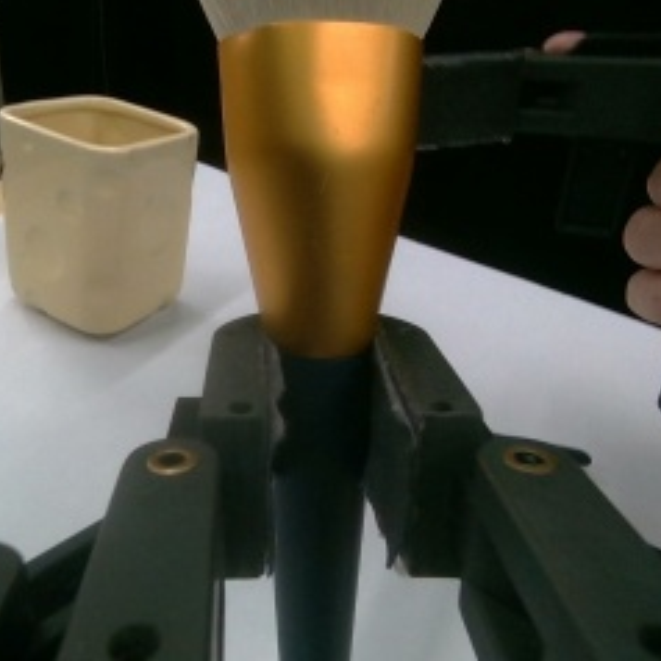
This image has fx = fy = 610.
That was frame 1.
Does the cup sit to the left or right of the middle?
left

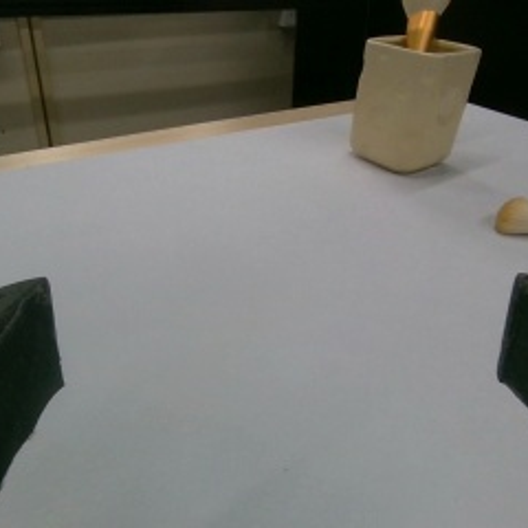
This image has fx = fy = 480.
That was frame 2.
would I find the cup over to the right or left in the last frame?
right

